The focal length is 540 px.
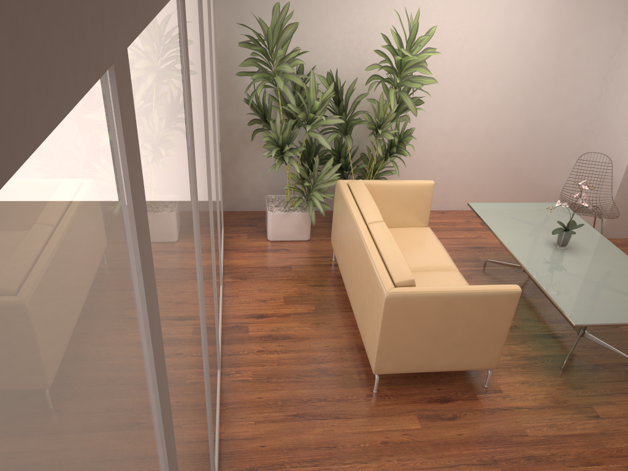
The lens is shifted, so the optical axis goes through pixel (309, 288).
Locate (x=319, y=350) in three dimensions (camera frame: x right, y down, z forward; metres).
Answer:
(0.07, 0.46, 3.95)

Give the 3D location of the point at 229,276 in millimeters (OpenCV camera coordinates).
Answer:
(-710, -103, 4743)

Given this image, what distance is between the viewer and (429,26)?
16.7ft

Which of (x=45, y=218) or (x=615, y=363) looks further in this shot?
(x=615, y=363)

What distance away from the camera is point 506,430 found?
3394 mm

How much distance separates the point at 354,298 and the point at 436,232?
80.8 inches

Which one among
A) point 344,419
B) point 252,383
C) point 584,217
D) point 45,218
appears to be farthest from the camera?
point 584,217

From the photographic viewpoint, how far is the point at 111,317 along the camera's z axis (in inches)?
24.0

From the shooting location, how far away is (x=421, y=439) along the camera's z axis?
3293 mm

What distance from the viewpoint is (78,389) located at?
1.57ft

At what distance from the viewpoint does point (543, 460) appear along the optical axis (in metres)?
3.21

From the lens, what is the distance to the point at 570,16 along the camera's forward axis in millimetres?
5178

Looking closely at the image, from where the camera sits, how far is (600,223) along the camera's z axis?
5.73m

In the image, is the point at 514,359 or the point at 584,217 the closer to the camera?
the point at 514,359

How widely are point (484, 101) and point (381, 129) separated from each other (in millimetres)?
1535

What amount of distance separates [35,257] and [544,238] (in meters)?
4.59

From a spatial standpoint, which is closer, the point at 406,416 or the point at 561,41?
the point at 406,416

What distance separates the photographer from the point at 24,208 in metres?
0.37

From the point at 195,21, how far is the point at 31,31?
6.42 ft

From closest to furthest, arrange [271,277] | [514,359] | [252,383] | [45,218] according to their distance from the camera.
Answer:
1. [45,218]
2. [252,383]
3. [514,359]
4. [271,277]

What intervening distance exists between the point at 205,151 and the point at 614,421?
10.0 ft

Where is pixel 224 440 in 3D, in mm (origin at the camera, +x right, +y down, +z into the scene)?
(-510, 901, 3210)

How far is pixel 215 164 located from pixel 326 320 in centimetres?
145
